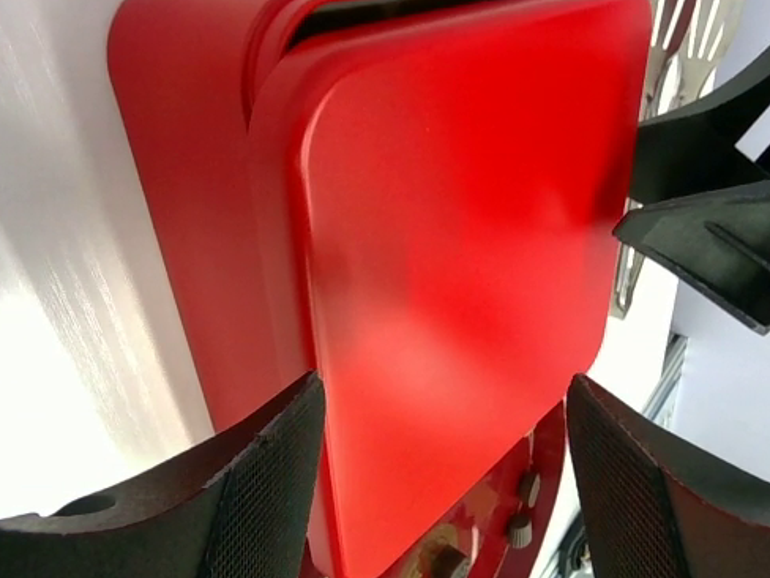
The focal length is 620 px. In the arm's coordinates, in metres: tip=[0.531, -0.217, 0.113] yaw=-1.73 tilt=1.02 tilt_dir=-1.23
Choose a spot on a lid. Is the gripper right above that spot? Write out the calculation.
Lid: at (456, 210)
Where the gripper would land: (366, 354)
Offset right in the image: about 0.037 m
Offset up in the image: about 0.030 m
Image right, in the arm's axes = (cos(yaw), sin(yaw)) = (cos(-1.73), sin(-1.73)) = (-0.159, -0.987)
Image up, in the arm's axes = (-sin(yaw), cos(yaw)) = (0.987, -0.159)
Move = offset right * image right + offset up * image up = 0.037 * (-0.159, -0.987) + 0.030 * (0.987, -0.159) = (0.024, -0.041) m
Target = tip + move = (0.531, -0.217) + (0.024, -0.041) = (0.555, -0.258) m
Distance to move = sqrt(0.024^2 + (-0.041)^2) = 0.048 m
Lined up (within 0.02 m)? 0.048 >= 0.02, so no
